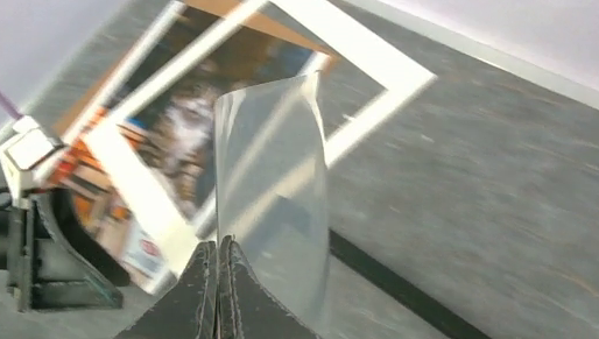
What's the depth to the surface at [353, 85] in cm? Leave out the unit.
=> 68.2
What's the depth to the surface at [409, 8] in cm? Leave out the unit.
=> 71.5
What's the depth to the surface at [2, 226] in cm? Leave out the unit.
=> 40.6
What's the depth to the surface at [27, 310] in cm? Leave out the unit.
=> 38.8
